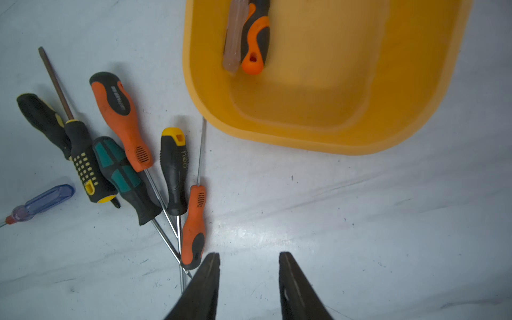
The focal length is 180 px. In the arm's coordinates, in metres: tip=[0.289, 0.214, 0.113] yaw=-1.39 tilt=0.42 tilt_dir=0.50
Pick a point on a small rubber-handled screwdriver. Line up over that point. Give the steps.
Small rubber-handled screwdriver: pixel (256, 27)
Going straight down, the gripper lands at: (263, 204)
Error right in the picture ≈ -0.005 m
Error up in the picture ≈ 0.151 m
Picture right, in the arm's axes = (cos(yaw), sin(yaw)) = (cos(-1.39), sin(-1.39)) = (0.180, -0.984)
Picture up, in the arm's axes = (-sin(yaw), cos(yaw)) = (0.984, 0.180)
Move = error right × picture right + error up × picture up = -0.005 × (0.180, -0.984) + 0.151 × (0.984, 0.180) = (0.148, 0.032) m
Target = tip + move = (0.289, 0.214) + (0.148, 0.032) = (0.437, 0.246) m
Length of the move = √(0.148² + 0.032²) = 0.151 m
Lined up before the move (within 0.02 m)? 0.151 ≥ 0.02, so no
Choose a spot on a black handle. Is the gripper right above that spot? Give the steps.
Black handle: pixel (43, 118)
Going straight down, the gripper lands at: (263, 204)
Error right in the picture ≈ -0.245 m
Error up in the picture ≈ 0.084 m
Picture right, in the arm's axes = (cos(yaw), sin(yaw)) = (cos(-1.39), sin(-1.39)) = (0.180, -0.984)
Picture up, in the arm's axes = (-sin(yaw), cos(yaw)) = (0.984, 0.180)
Move = error right × picture right + error up × picture up = -0.245 × (0.180, -0.984) + 0.084 × (0.984, 0.180) = (0.039, 0.256) m
Target = tip + move = (0.289, 0.214) + (0.039, 0.256) = (0.328, 0.470) m
Length of the move = √(0.039² + 0.256²) = 0.259 m
Lined up (within 0.02 m)? 0.259 ≥ 0.02, so no
